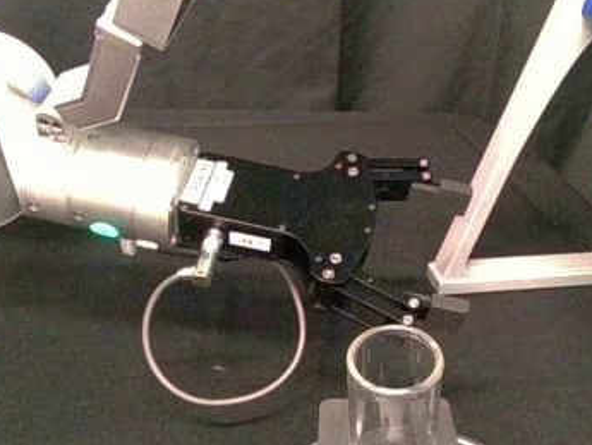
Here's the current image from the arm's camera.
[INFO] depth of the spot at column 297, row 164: 26.6 inches
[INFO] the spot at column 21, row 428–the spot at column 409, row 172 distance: 9.7 inches
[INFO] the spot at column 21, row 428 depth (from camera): 14.4 inches
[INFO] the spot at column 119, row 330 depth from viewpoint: 17.2 inches
